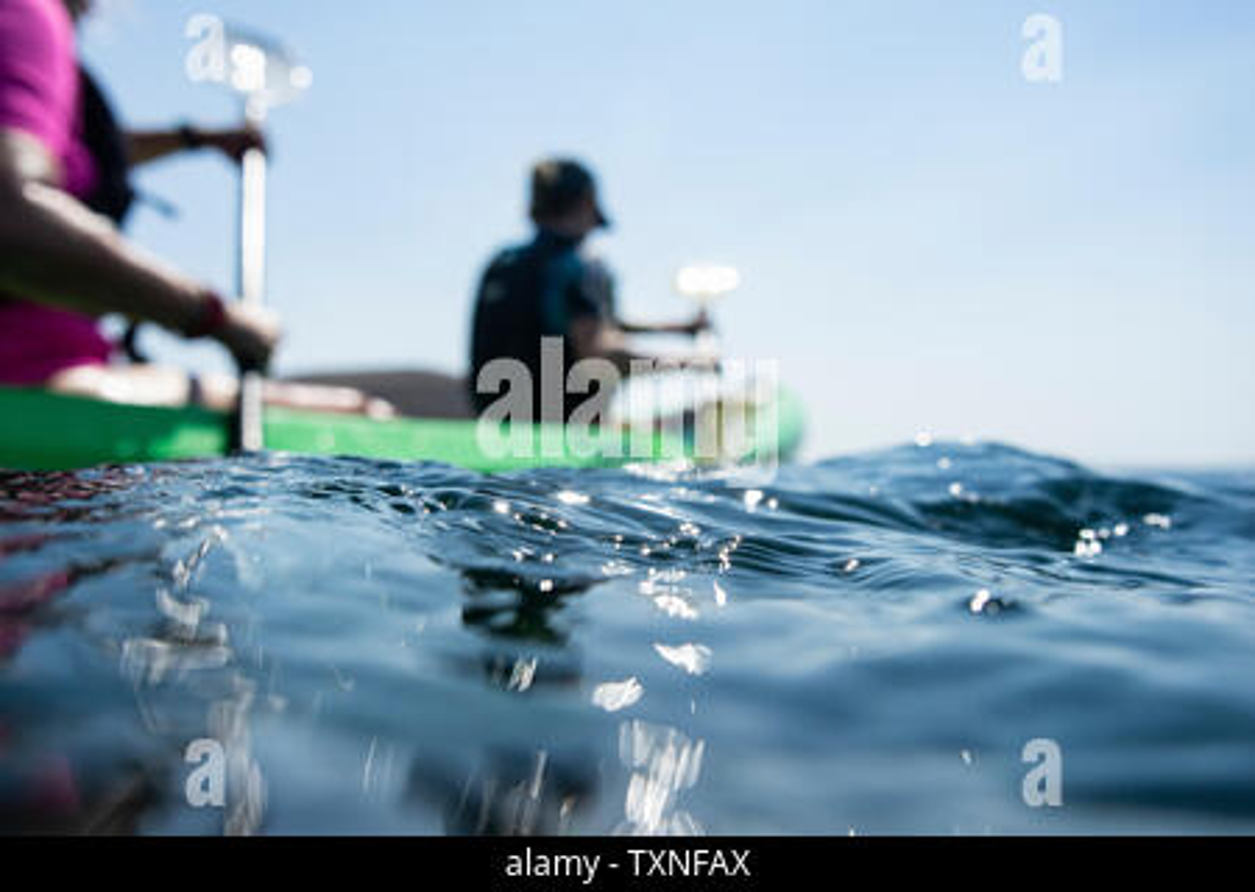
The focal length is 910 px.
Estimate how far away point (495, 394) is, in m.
2.889
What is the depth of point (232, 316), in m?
1.758
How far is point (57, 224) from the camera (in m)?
1.441
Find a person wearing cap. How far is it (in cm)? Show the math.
Pixel: (556, 296)
Opposite edges: (539, 419), (573, 160)
Size in pixels = sqrt((573 - 539)^2 + (419 - 160)^2) = 261 px
True size ≈ 82.7 cm
Depth = focal length * true size / size in pixels = 910 * 82.7 / 261 = 288.3 cm
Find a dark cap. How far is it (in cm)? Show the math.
Pixel: (561, 188)
Opposite edges: (534, 182), (601, 204)
Size in pixels = sqrt((601 - 534)^2 + (204 - 182)^2) = 71 px
True size ≈ 22.6 cm
Depth = focal length * true size / size in pixels = 910 * 22.6 / 71 = 289.7 cm
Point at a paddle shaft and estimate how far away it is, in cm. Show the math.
Pixel: (252, 280)
Opposite edges: (249, 450), (255, 104)
Size in pixels = sqrt((255 - 249)^2 + (450 - 104)^2) = 346 px
True size ≈ 100.1 cm
Depth = focal length * true size / size in pixels = 910 * 100.1 / 346 = 263.3 cm
